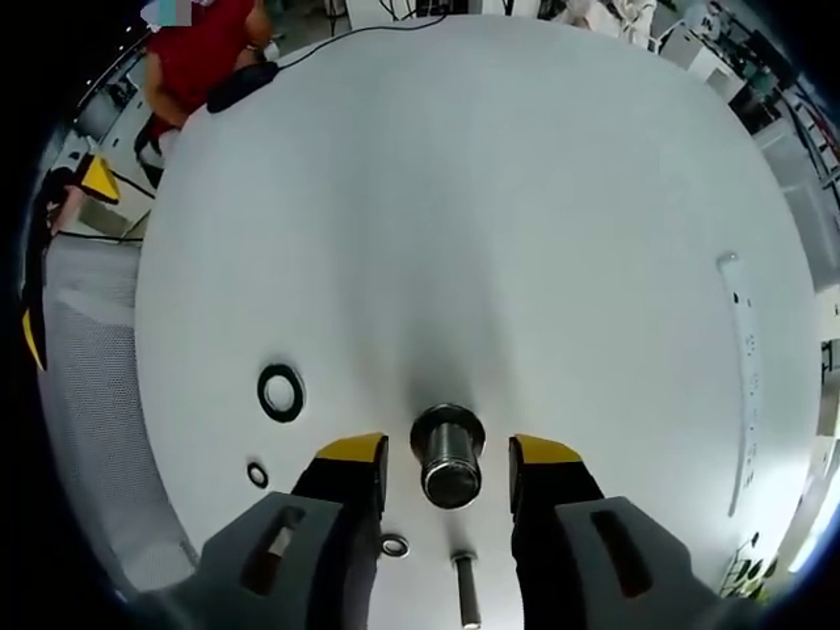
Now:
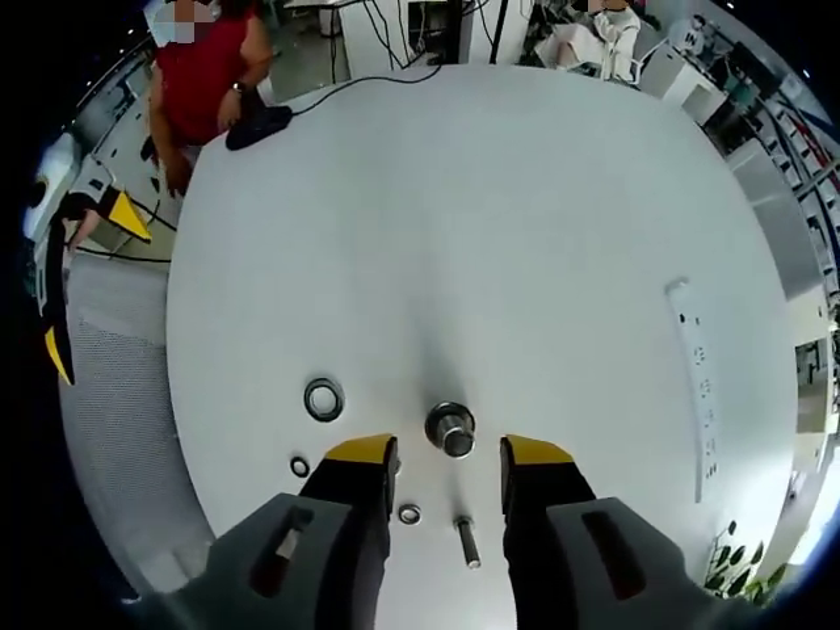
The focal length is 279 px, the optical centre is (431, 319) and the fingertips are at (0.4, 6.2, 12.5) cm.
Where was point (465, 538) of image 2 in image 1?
[463, 584]
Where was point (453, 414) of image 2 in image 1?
[452, 421]
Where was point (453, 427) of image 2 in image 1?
[445, 460]
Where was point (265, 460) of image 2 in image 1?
[224, 463]
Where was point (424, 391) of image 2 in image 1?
[416, 388]
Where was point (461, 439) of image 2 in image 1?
[456, 480]
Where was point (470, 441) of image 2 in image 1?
[470, 483]
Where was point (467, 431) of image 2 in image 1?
[466, 462]
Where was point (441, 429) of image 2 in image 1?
[433, 448]
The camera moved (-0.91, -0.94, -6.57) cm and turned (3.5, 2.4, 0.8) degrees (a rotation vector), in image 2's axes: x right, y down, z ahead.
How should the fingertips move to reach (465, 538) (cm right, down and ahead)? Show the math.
Match in image 1: (463, 584)
Lens distortion: too large to triangulate
Estimated depth ~ 16.2 cm
Right of the camera ~ 2.5 cm
Down from the camera ~ 16.6 cm
From the fingertips = (right, down, depth) - fingertips = (2.5, 16.6, 16.2) - (0.4, 6.2, 12.5) = (2.1, 10.4, 3.7) cm
If I closed now, would that point be between the fingertips? no
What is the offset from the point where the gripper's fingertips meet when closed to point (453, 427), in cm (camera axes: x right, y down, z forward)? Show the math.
Match in image 1: (445, 460)
Lens distortion: small
Corrected for the turn = (445, 460) rotated by (-3.5, -2.4, -0.8) degrees = (436, 482)
Disparity in y = 482 - 427 = 55 px
Pixels from centre = 482 - 319 = 163 px
Depth = (focal length * move down - pixels from centre * move ahead) / disparity = (279 * (-0.94) - 163 * (-6.57)) / 55 = (-262.26 - (-1070.91)) / 55 = 808.65 / 55 = 14.7 cm
Right of the camera ~ 1.2 cm
Down from the camera ~ 6.0 cm
From the fingertips = (right, down, depth) - fingertips = (1.2, 6.0, 14.7) - (0.4, 6.2, 12.5) = (0.8, -0.2, 2.2) cm
If I closed now, would that point be between the fingertips? no
